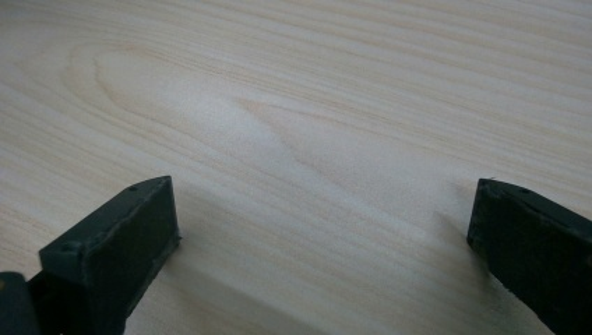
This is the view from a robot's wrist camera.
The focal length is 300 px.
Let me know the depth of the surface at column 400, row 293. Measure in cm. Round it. around 9 cm
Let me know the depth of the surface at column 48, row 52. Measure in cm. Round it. around 14 cm
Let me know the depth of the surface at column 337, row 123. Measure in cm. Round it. around 12 cm
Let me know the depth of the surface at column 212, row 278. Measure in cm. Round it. around 9 cm
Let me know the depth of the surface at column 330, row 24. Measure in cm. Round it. around 14 cm
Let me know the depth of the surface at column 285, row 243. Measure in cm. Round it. around 10 cm
